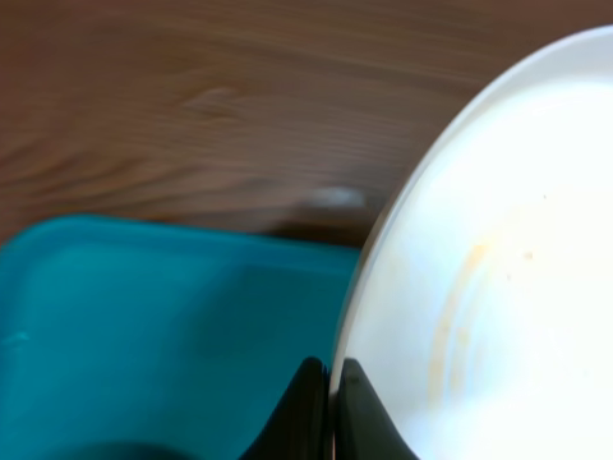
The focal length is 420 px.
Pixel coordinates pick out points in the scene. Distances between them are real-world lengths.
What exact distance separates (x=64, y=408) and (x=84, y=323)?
49 mm

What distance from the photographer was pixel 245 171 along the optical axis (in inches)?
10.99

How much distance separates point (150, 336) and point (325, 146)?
0.544 feet

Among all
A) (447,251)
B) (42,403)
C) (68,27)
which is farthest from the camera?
(68,27)

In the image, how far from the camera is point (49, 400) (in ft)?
0.811

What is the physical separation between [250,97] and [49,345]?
198mm

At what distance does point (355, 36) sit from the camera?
0.300 metres

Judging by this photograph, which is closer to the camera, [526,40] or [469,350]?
[469,350]

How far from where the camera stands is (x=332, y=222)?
27.9 cm

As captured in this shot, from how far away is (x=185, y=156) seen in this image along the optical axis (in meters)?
0.277

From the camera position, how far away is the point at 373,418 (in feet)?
0.213

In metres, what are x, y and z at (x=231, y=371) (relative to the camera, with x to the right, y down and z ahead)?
(-0.046, 0.087, 0.258)

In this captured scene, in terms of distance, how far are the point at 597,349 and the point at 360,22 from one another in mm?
266

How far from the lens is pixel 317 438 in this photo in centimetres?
6.5

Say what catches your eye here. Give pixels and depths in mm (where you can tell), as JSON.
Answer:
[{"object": "turquoise tray", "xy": [111, 334], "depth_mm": 255}, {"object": "white plate", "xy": [558, 256]}]

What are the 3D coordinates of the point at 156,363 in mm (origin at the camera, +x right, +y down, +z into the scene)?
(-90, 81, 255)

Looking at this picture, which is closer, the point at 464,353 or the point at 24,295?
the point at 464,353

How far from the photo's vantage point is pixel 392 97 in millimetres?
296
